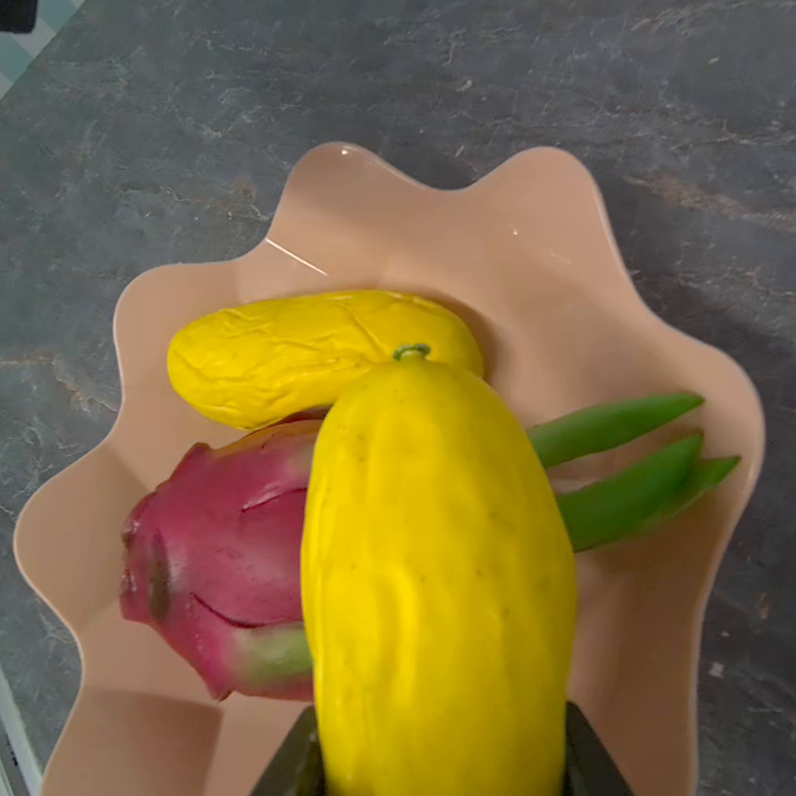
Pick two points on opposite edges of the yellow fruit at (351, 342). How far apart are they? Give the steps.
Physical size ≈ 11.3 cm
Edges: (172, 384), (459, 317)
Size in pixels = √((459 − 172)² + (384 − 317)²) = 295 px
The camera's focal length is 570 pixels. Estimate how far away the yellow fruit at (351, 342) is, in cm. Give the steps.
Distance = focal length × physical size ÷ size in pixels = 570 × 11.3 ÷ 295 = 21.8 cm
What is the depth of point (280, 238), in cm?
24.2
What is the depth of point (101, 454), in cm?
23.5
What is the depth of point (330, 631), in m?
0.08
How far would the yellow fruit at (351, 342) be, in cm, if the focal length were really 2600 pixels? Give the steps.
Distance = focal length × physical size ÷ size in pixels = 2600 × 11.3 ÷ 295 = 99.6 cm
